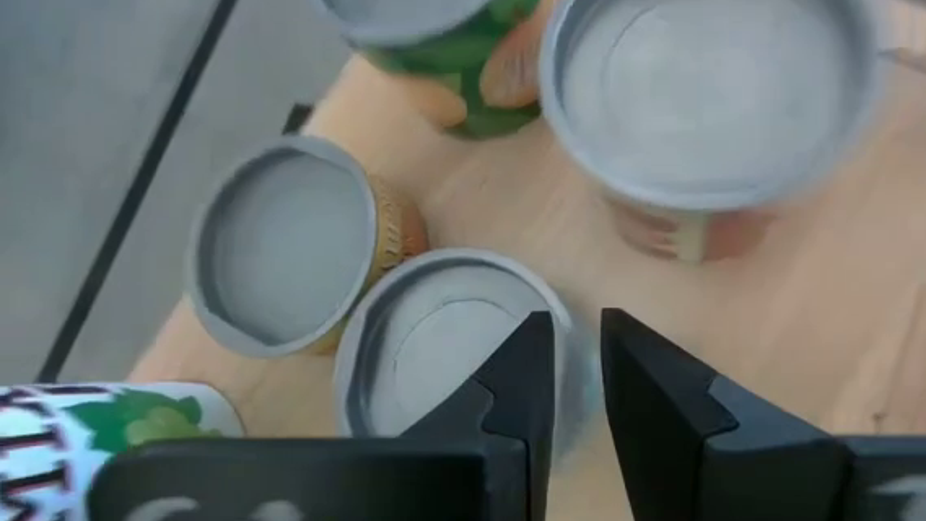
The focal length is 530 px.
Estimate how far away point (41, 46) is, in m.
1.714
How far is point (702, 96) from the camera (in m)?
0.098
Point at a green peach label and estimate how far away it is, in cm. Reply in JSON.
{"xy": [464, 74], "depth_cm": 13.8}
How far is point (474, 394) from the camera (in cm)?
6.9
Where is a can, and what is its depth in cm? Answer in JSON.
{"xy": [310, 227], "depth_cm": 14.6}
